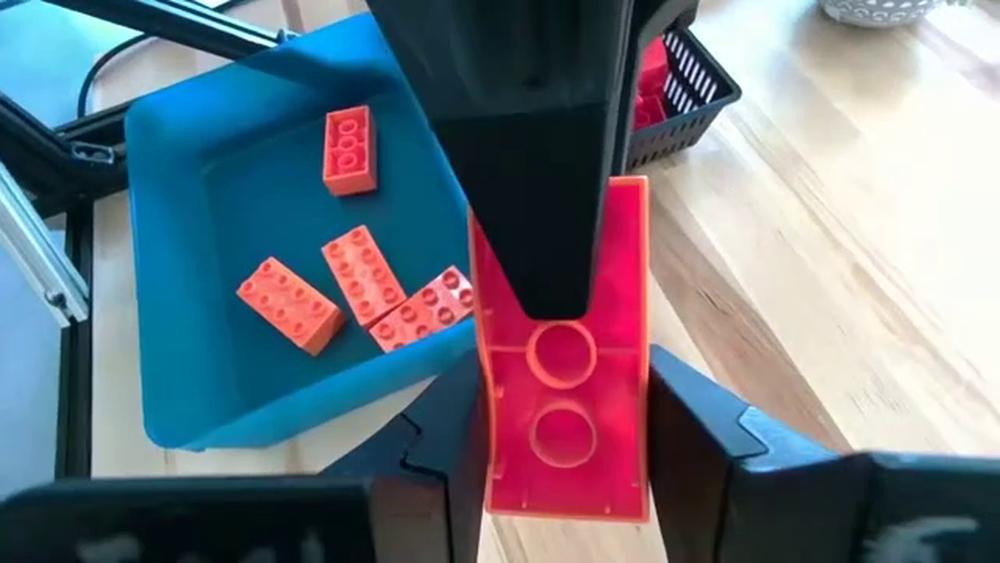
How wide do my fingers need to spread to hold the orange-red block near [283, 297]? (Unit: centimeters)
3cm or so.
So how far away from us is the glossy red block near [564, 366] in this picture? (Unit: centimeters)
Close to 9cm.
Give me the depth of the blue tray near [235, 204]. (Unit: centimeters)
Approximately 37cm.
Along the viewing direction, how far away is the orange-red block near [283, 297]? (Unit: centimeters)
Estimated at 30cm.
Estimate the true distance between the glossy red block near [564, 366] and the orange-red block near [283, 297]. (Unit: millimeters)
Around 259mm.
